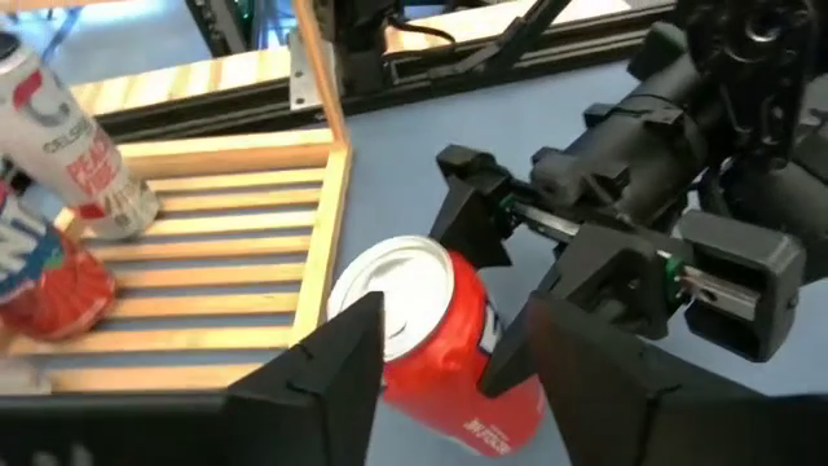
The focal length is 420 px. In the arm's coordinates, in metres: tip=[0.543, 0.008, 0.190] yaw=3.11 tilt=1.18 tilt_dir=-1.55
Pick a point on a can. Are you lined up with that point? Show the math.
Can: at (427, 338)
Spot straight below the gripper: (466, 410)
Offset right in the image ≈ -0.011 m
Offset up in the image ≈ 0.013 m
Image right, in the arm's axes = (cos(yaw), sin(yaw)) = (cos(3.11), sin(3.11)) = (-1.000, 0.032)
Image up, in the arm's axes = (-sin(yaw), cos(yaw)) = (-0.032, -1.000)
Move = offset right × image right + offset up × image up = -0.011 × (-1.000, 0.032) + 0.013 × (-0.032, -1.000) = (0.011, -0.013) m
Goal = tip + move = (0.543, 0.008) + (0.011, -0.013) = (0.554, -0.005) m
Distance to move = √(0.011² + (-0.013)²) = 0.017 m
Lined up (within 0.02 m)? 0.017 < 0.02, so yes
